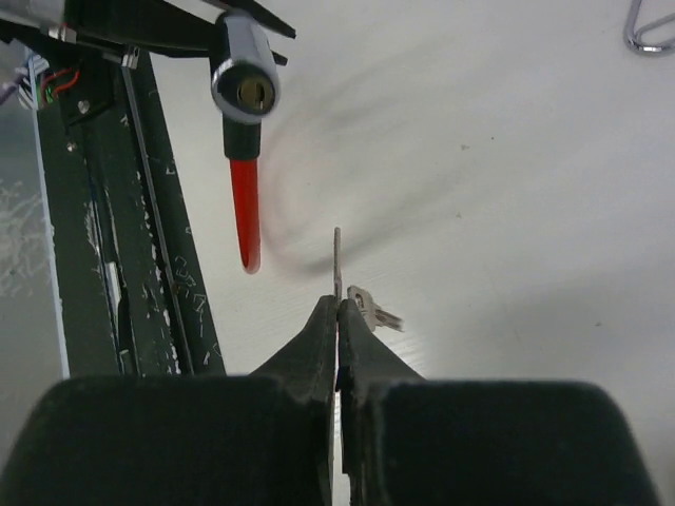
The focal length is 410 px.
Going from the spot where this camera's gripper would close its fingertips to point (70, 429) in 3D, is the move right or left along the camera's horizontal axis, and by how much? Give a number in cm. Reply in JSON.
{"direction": "left", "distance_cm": 2.1}

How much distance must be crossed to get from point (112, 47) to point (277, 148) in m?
0.183

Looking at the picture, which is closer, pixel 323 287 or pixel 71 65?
pixel 323 287

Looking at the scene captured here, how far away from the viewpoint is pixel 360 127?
1.256ft

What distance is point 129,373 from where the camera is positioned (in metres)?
0.389

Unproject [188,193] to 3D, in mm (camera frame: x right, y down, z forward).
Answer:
(-156, -66, 420)

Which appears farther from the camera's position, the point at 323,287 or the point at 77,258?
the point at 77,258

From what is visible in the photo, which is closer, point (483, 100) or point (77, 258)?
point (483, 100)

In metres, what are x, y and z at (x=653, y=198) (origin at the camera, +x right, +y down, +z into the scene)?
(0.232, -0.044, 0.303)

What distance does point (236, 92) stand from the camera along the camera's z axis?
15.0 centimetres

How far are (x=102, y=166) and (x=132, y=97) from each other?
8.9cm

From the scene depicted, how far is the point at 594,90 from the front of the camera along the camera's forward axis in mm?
332

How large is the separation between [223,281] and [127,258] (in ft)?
0.386

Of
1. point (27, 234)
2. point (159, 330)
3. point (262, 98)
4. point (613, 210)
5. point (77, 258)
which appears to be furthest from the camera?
point (27, 234)

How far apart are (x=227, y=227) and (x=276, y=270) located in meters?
0.070

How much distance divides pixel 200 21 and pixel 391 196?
0.658ft

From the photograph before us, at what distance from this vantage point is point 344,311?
12.9cm

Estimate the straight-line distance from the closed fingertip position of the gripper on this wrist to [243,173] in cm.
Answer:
8.1

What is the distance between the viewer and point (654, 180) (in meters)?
0.306

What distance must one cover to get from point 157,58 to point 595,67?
17.83 inches

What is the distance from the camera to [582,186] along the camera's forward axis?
319 mm

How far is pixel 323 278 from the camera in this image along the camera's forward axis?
1.179ft

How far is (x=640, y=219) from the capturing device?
30.3 centimetres

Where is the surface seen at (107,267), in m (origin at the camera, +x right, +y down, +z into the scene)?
(-0.242, 0.010, 0.424)

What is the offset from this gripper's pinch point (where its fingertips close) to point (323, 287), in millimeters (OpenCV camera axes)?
(-15, 7, 209)

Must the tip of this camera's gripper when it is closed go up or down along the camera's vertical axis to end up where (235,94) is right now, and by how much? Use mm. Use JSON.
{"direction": "up", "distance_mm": 78}

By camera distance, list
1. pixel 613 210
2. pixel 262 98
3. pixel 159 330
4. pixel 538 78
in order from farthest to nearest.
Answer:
pixel 159 330, pixel 538 78, pixel 613 210, pixel 262 98
